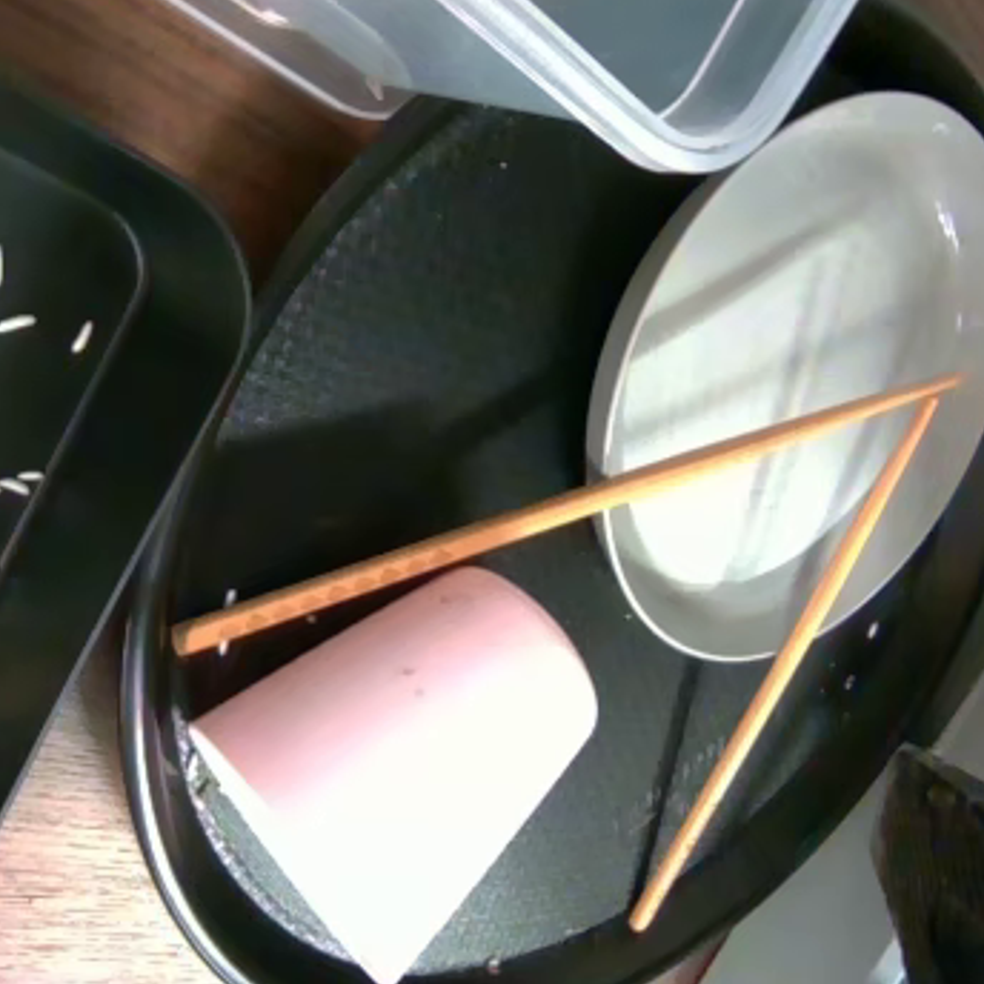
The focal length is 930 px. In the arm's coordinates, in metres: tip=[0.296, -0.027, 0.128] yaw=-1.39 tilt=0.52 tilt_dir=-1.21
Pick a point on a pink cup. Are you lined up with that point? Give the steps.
Pink cup: pixel (387, 756)
Where the gripper would land: (167, 486)
Offset right in the image: about 0.038 m
Offset up in the image: about -0.065 m
Image right, in the arm's axes = (cos(yaw), sin(yaw)) = (cos(-1.39), sin(-1.39)) = (0.180, -0.984)
Image up, in the arm's axes = (-sin(yaw), cos(yaw)) = (0.984, 0.180)
Move = offset right * image right + offset up * image up = 0.038 * (0.180, -0.984) + (-0.065) * (0.984, 0.180) = (-0.057, -0.049) m
New position = tip + move = (0.296, -0.027) + (-0.057, -0.049) = (0.239, -0.076) m
Distance to move = sqrt((-0.057)^2 + (-0.049)^2) = 0.075 m
Lined up (within 0.02 m)? 0.075 >= 0.02, so no
